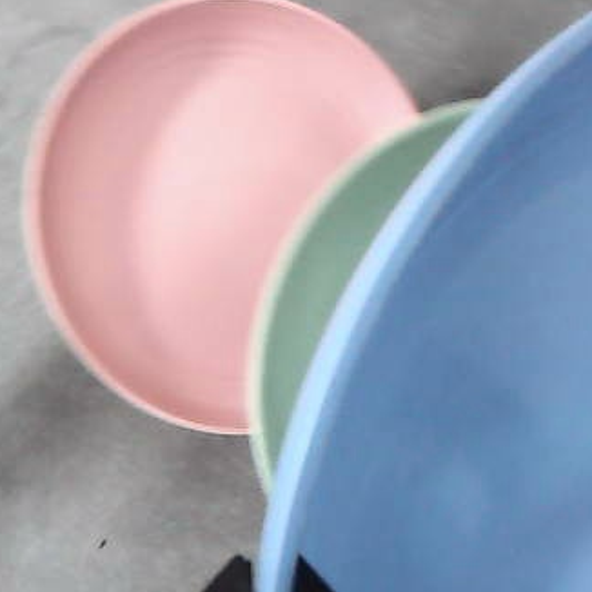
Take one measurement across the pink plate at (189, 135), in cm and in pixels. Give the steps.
Real size ≈ 18.6 cm
Edge pixels: (92, 368), (289, 2)
Size in the image = √((289 − 92)² + (368 − 2)²) = 416 px
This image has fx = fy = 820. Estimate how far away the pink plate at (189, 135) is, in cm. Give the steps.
Distance = focal length × real size ÷ size in the image = 820 × 18.6 ÷ 416 = 36.7 cm
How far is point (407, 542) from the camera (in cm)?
14.6
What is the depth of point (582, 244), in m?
0.146
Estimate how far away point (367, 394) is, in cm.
13.1
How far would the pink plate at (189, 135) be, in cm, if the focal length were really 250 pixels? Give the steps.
Distance = focal length × real size ÷ size in the image = 250 × 18.6 ÷ 416 = 11.2 cm
